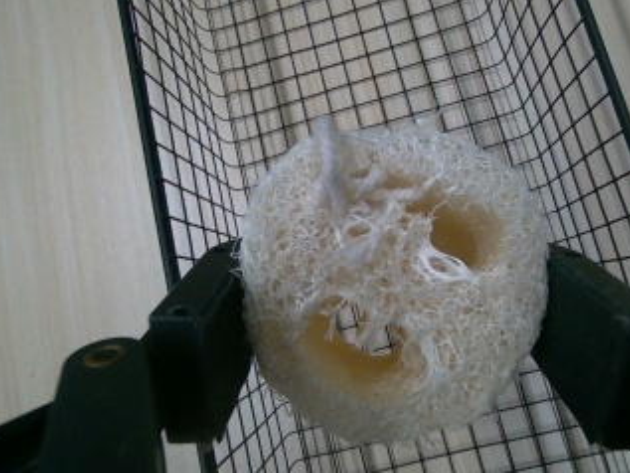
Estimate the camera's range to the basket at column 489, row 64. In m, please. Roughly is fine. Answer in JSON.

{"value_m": 0.21}

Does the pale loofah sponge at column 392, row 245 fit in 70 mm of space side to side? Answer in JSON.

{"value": true}

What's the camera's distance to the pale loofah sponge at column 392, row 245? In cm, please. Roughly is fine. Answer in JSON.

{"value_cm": 8}

